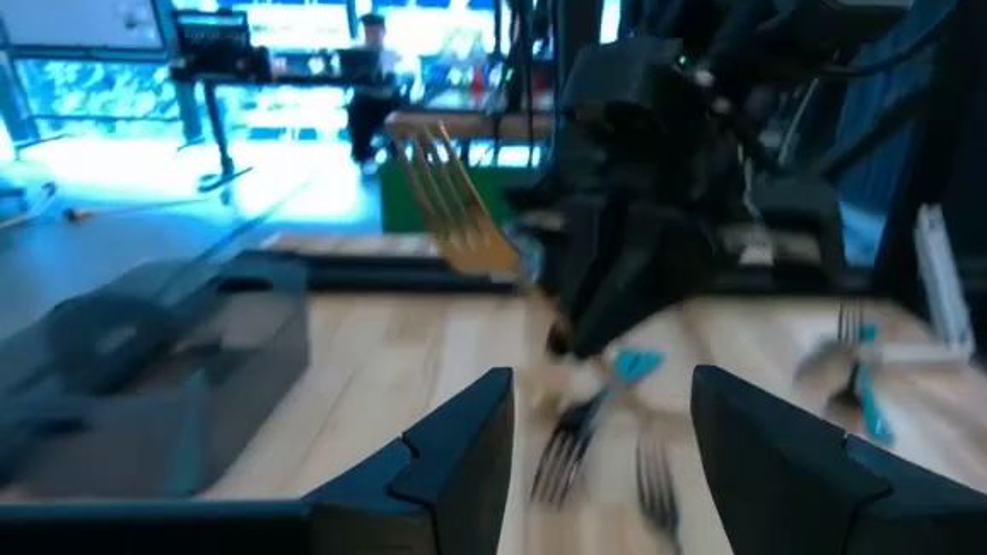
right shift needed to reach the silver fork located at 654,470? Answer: Yep.
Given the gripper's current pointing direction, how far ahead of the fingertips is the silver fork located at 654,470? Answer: Still 20.5cm.
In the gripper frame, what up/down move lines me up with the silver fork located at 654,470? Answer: You'd move 17.6cm down.
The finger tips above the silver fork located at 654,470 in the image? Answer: Yep.
